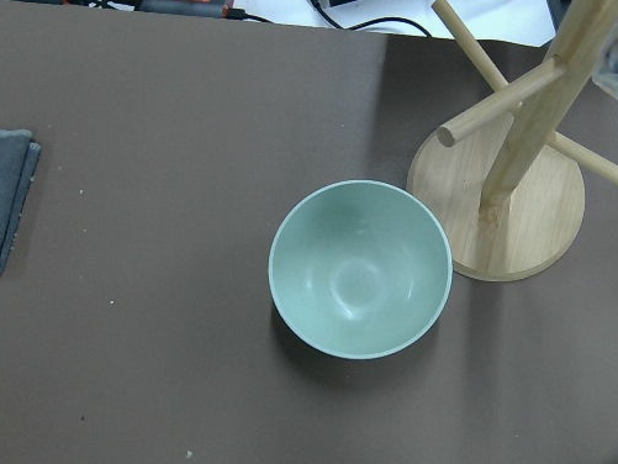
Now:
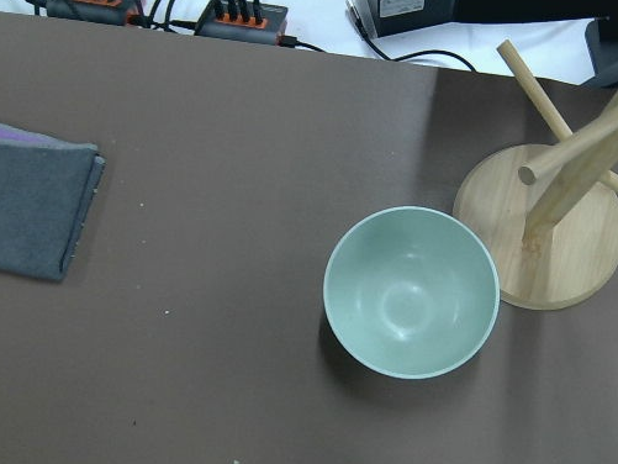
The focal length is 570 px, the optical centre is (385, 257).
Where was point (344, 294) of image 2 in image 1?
[294, 274]
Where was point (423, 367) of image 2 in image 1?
[376, 346]
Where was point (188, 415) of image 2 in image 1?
[138, 407]
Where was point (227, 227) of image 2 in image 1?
[172, 211]
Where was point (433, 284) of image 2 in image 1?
[387, 260]
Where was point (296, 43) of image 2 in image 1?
[244, 16]
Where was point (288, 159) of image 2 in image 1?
[233, 137]
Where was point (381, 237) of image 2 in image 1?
[330, 214]
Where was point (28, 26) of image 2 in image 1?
out of view
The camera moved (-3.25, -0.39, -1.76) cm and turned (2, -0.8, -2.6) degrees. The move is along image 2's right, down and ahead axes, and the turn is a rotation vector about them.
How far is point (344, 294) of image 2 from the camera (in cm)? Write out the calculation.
In image 1: (294, 274)
Lens distortion: small
Without the rotation = (294, 274) rotated by (-2, 0.8, 2.6) degrees = (301, 290)
Shift in x = 301 - 344 = -43 px
Pixels from centre = 301 - 385 = -84 px
Depth = (focal length · move right - pixels from centre · move ahead) / shift = (570 · (-3.25) - (-84) · (-1.76)) / (-43) = (-1852.5 - 147.84) / (-43) = -2000.34 / (-43) = 46.5 cm
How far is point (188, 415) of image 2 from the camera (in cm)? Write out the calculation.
In image 1: (138, 407)
Lens distortion: small
Without the rotation = (138, 407) rotated by (-2, 0.8, 2.6) degrees = (138, 416)
Shift in x = 138 - 188 = -50 px
Pixels from centre = 138 - 385 = -247 px
Depth = (focal length · move right - pixels from centre · move ahead) / shift = (570 · (-3.25) - (-247) · (-1.76)) / (-50) = (-1852.5 - 434.72) / (-50) = -2287.22 / (-50) = 45.7 cm
